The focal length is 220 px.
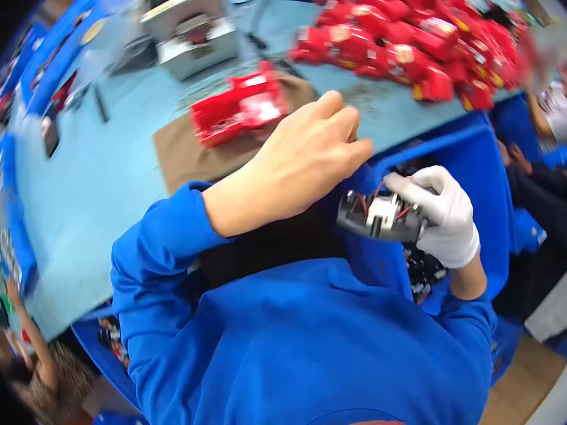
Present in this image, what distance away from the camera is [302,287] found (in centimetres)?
31.2

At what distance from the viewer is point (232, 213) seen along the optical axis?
0.16m

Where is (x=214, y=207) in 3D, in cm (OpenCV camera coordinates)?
(-5.4, -0.4, 16.7)

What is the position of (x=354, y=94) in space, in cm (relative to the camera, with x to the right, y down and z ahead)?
(12.6, -21.8, 34.5)

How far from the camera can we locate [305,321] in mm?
226

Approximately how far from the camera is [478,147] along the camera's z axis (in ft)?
1.29

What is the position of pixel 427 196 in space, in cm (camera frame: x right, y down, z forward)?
(12.7, -1.5, 16.4)

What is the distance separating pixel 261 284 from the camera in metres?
0.35

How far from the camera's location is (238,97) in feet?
0.86

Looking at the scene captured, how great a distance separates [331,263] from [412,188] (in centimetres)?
25.1

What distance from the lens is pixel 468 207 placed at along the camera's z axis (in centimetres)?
14.9

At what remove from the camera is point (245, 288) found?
1.124 ft

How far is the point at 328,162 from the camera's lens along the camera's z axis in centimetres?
14.3
